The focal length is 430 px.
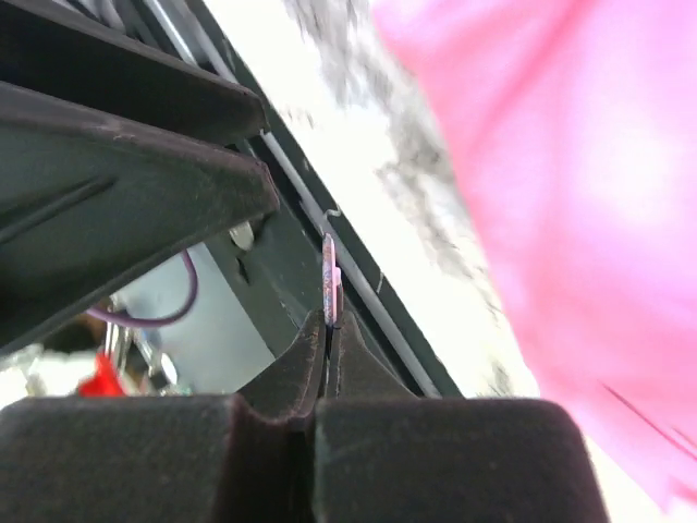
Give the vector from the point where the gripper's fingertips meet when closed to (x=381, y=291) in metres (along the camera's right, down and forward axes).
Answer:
(0.022, -0.005, 0.077)

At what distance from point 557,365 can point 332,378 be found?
0.344 ft

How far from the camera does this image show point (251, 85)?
241mm

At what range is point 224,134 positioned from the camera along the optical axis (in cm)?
12.9

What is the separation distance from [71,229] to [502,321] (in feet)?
0.505

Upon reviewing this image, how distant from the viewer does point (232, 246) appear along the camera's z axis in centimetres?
31.9

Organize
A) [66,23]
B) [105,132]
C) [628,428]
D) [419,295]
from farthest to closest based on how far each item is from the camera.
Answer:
[419,295] > [628,428] > [66,23] > [105,132]

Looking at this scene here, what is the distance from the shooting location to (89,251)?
9.1 cm

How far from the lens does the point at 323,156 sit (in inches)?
8.59

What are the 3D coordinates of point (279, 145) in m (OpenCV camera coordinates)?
(-0.041, -0.067, 0.242)

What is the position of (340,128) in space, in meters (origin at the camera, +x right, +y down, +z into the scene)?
(-0.005, -0.064, 0.202)

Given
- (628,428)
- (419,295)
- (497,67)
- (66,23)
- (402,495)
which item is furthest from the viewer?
(419,295)

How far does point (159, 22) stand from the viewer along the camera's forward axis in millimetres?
283

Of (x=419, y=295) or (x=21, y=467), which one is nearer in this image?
(x=21, y=467)

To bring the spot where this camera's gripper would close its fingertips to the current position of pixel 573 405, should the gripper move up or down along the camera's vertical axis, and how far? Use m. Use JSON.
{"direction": "down", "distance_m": 0.033}

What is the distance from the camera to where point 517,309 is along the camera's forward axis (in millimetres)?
165

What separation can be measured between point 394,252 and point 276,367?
123mm

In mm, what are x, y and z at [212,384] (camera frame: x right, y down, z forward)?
(-160, 139, 493)

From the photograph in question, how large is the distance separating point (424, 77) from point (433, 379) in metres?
0.149

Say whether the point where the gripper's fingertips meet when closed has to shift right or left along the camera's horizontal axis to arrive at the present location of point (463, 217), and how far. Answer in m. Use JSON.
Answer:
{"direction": "right", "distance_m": 0.051}

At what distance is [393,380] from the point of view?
8.5 centimetres

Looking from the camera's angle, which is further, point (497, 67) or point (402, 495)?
point (497, 67)

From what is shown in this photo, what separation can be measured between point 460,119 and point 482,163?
1.8 cm

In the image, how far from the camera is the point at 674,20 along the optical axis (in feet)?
0.341

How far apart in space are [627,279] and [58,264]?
15.4 centimetres

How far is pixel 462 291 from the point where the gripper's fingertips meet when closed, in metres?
0.067

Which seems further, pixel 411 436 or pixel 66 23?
pixel 66 23
